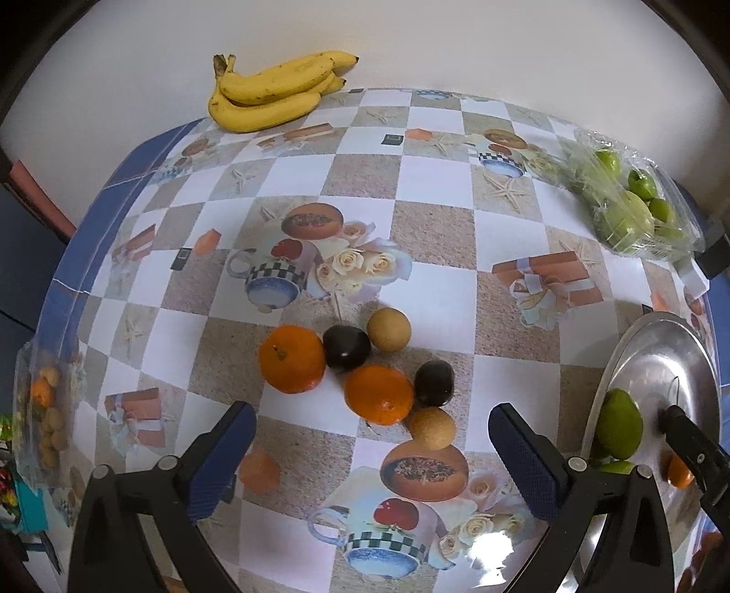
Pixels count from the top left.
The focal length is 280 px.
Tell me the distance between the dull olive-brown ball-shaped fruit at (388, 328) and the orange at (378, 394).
40 mm
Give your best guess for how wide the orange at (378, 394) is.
37 mm
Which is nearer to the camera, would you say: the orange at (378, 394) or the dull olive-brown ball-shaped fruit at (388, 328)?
the orange
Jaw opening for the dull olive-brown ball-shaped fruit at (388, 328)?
25 mm
